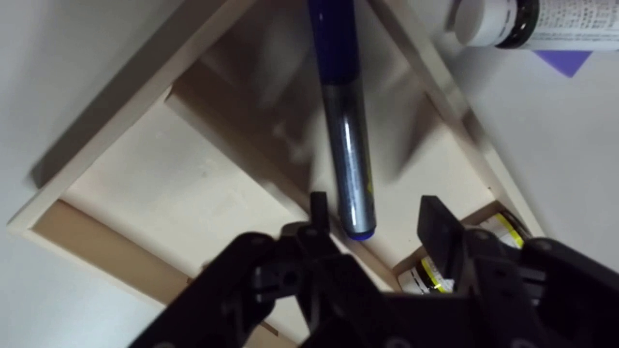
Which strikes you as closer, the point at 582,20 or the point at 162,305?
the point at 582,20

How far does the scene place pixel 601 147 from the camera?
0.692ft

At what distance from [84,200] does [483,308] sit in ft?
0.57

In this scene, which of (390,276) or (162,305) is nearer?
(162,305)

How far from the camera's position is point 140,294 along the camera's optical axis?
0.573ft

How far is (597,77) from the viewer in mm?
186

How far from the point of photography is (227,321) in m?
0.09

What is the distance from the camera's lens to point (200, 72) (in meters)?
0.15

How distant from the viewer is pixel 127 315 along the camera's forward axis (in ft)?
0.72

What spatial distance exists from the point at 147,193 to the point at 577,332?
6.99 inches

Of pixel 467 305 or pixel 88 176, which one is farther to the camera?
pixel 88 176

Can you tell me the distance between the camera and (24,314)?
0.20m

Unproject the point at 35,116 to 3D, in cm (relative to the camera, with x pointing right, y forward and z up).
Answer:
(-11.7, 15.0, 2.5)

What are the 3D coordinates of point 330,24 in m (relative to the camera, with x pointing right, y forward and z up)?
(0.007, 0.138, 0.059)

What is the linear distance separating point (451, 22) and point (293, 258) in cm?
12.5

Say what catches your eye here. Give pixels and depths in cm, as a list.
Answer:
- blue marker (351, 145): 16.3 cm

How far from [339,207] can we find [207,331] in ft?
0.38

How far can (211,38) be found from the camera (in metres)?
0.13
